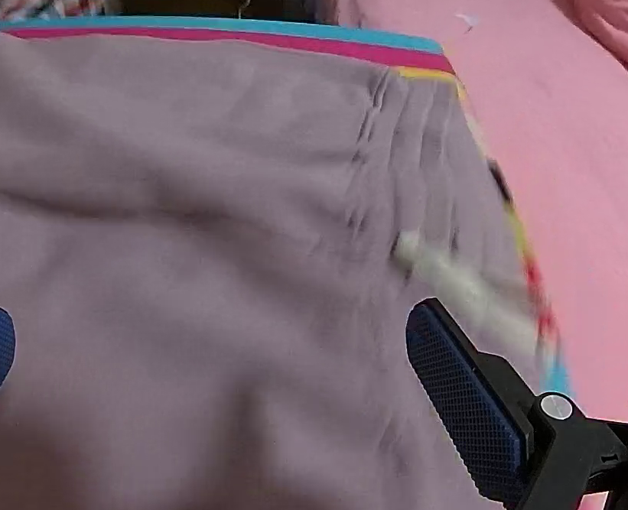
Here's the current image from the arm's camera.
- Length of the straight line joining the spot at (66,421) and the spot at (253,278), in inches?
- 4 inches.
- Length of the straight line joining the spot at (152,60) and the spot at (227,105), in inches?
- 3 inches.
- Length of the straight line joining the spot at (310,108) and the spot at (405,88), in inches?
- 3 inches.
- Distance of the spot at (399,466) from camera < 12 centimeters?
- No.
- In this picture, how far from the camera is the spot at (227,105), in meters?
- 0.34 meters.
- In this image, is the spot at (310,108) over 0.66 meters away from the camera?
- No.
